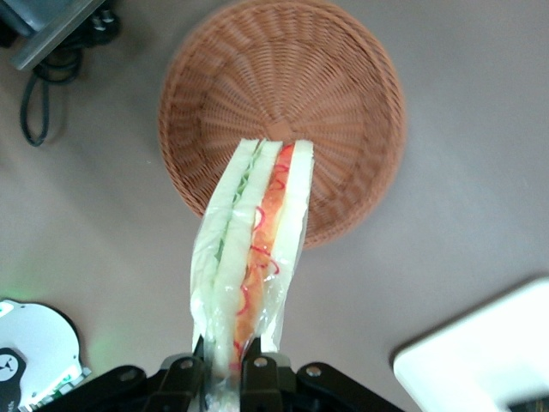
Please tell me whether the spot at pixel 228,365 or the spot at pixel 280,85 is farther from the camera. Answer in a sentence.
The spot at pixel 280,85 lies farther out.

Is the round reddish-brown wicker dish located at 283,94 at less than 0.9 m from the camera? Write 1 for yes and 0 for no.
1

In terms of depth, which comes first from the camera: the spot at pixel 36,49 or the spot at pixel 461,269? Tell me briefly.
Closer: the spot at pixel 36,49

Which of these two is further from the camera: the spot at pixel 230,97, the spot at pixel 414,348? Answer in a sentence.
The spot at pixel 414,348 is further.

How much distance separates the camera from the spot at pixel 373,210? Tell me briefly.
Roughly 0.454 m from the viewpoint.

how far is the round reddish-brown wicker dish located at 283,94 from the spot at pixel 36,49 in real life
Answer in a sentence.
I get 0.289 m.

